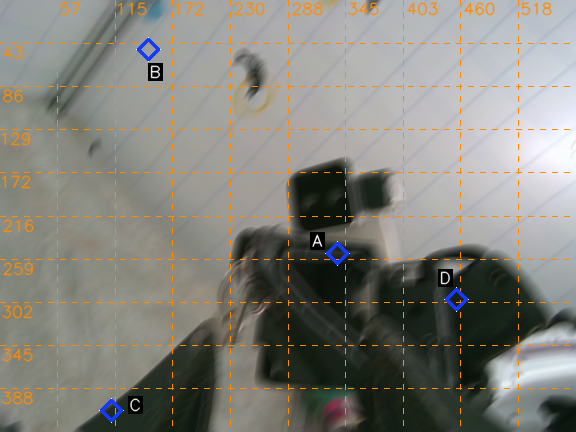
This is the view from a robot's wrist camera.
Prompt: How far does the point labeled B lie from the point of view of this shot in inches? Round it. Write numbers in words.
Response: twenty-seven inches

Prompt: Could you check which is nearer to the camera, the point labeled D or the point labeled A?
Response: the point labeled A

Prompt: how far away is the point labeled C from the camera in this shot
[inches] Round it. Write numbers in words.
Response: two inches

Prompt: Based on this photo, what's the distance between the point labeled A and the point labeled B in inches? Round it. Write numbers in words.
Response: twenty-eight inches

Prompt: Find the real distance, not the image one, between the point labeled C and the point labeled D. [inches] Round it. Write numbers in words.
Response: nine inches

